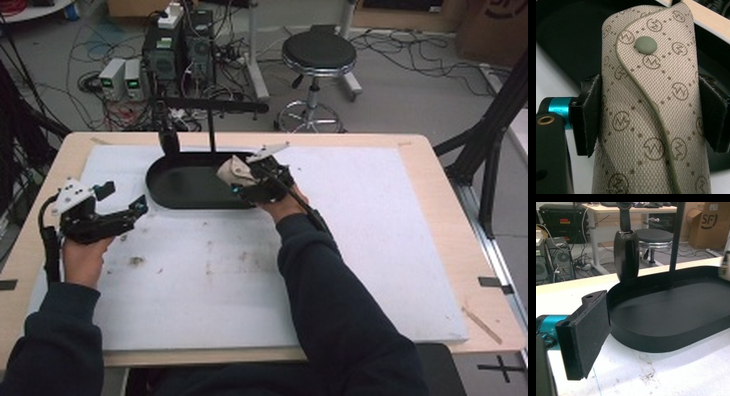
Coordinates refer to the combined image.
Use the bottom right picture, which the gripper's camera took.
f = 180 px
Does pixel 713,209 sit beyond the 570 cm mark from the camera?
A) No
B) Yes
A

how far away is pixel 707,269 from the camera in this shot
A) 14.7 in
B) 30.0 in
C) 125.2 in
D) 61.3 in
A

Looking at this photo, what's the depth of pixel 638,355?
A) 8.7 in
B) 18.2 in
A

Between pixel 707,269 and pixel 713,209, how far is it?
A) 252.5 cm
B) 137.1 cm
A

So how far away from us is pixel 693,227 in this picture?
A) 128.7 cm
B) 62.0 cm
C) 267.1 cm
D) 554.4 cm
C

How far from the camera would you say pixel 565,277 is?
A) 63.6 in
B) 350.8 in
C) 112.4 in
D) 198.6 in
A

